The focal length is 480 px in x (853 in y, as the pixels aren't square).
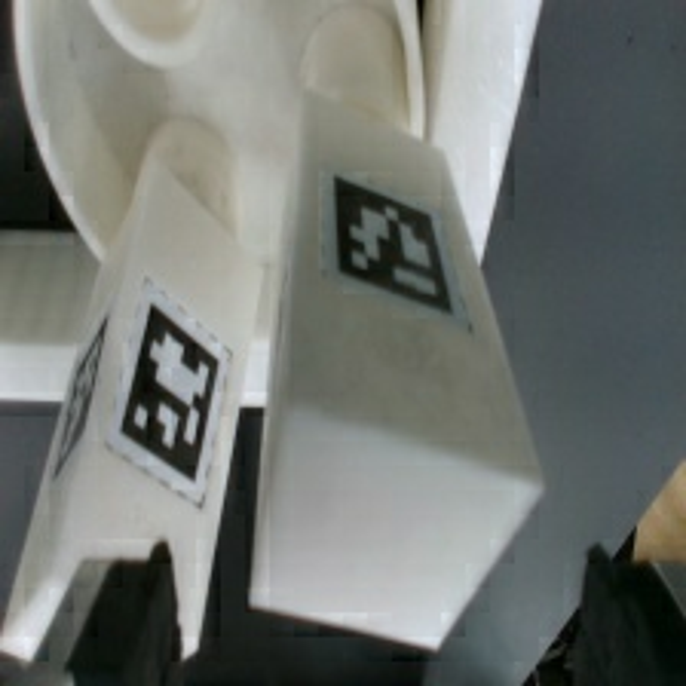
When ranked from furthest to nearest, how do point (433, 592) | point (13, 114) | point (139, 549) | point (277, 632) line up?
point (277, 632), point (13, 114), point (139, 549), point (433, 592)

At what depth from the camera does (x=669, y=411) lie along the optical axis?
0.815ft

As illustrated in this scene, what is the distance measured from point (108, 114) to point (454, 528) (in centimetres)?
12.2

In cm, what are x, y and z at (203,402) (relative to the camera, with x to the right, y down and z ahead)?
(-3.8, 1.0, 12.9)

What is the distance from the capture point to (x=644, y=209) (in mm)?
183

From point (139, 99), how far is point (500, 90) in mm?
101

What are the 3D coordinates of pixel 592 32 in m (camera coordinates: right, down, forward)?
(0.075, -0.052, 0.148)

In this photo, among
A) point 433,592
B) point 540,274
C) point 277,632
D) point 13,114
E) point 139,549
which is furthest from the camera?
point 277,632

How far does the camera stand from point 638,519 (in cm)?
30.7

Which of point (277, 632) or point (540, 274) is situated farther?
point (277, 632)

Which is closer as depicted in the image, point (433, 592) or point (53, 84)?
point (433, 592)

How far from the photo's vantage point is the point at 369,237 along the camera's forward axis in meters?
0.08

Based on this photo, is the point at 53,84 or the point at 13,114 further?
the point at 13,114

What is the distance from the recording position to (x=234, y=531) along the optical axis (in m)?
0.30

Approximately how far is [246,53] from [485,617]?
32.5 centimetres

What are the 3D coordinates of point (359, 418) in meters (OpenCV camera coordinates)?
(0.001, 0.006, 0.060)

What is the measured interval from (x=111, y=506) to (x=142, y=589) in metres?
0.04

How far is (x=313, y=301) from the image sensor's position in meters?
0.07

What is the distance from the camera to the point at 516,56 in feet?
0.39

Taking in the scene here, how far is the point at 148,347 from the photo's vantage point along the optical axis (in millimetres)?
120

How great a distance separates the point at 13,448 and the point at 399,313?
0.833 ft

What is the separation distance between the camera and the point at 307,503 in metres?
0.07

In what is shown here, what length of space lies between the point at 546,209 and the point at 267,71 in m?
0.11
